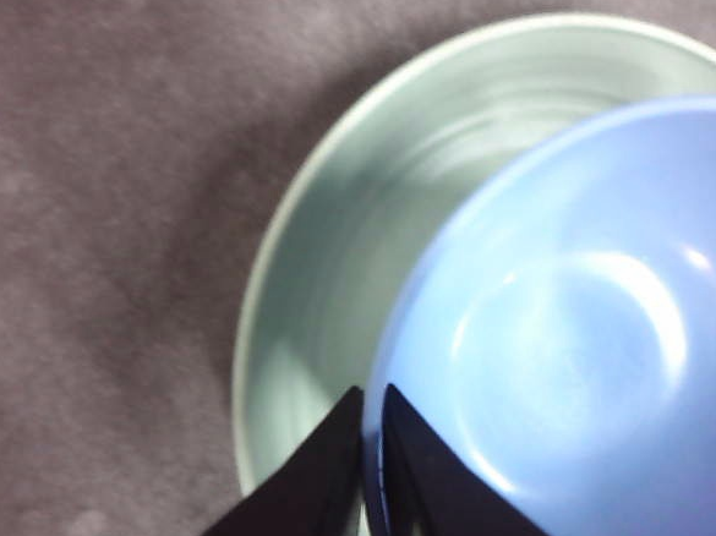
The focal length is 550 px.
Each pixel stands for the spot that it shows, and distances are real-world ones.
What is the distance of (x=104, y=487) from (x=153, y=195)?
7.8cm

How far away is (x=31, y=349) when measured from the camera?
0.478ft

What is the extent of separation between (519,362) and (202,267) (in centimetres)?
9.3

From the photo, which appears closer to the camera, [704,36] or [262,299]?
[262,299]

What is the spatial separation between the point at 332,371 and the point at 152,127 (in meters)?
0.082

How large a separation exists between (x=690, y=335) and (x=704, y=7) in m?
0.117

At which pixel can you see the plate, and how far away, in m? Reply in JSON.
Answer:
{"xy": [329, 280], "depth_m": 0.151}

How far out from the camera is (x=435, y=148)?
0.160 meters

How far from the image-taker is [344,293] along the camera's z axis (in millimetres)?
154

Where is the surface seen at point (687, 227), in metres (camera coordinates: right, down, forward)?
(0.087, -0.011, 0.145)

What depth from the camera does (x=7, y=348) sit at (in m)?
0.144

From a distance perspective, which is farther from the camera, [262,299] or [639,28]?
[639,28]

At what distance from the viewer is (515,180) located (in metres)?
0.109

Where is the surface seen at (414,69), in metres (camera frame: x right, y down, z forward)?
(0.015, -0.052, 0.144)

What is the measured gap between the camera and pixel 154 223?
0.501 feet

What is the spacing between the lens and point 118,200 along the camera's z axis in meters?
0.151

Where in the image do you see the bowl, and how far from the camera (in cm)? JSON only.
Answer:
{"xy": [586, 342], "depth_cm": 15.8}

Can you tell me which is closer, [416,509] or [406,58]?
[416,509]

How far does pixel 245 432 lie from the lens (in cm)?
13.2
